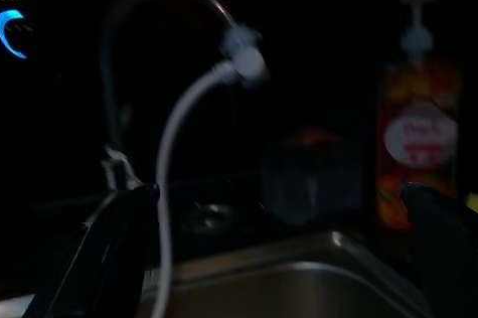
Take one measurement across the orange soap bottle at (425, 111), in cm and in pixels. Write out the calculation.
Real size ~ 8.1 cm
Endpoints: (379, 109), (457, 113)
Size in the image = sqrt((457 - 379)**2 + (113 - 109)**2) = 78 px
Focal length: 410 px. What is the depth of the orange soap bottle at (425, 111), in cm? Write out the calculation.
Depth = focal length * real size / size in the image = 410 * 8.1 / 78 = 42.6 cm
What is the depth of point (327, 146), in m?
0.517
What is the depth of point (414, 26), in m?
0.440
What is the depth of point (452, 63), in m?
0.429
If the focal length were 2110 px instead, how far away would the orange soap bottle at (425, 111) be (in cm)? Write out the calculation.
Depth = focal length * real size / size in the image = 2110 * 8.1 / 78 = 219.1 cm
